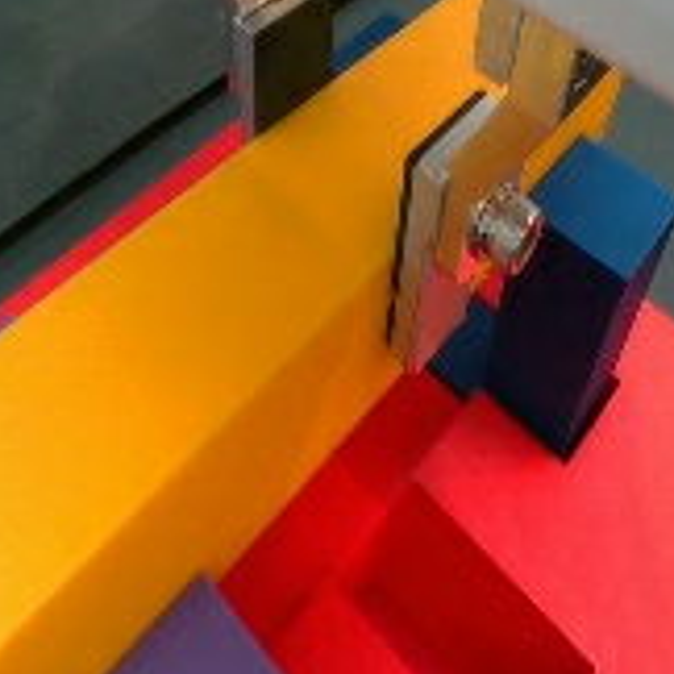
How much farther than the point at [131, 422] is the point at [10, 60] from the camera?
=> 21.3 centimetres
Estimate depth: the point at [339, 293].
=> 11.7 centimetres
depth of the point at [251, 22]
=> 12.8 centimetres
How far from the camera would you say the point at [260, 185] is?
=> 13.0 centimetres
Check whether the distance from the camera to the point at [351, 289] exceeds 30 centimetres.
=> Nope
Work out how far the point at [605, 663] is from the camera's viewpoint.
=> 16.5 centimetres
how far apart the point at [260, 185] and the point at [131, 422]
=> 4.8 centimetres
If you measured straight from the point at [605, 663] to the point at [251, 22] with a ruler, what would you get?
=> 14.3 centimetres
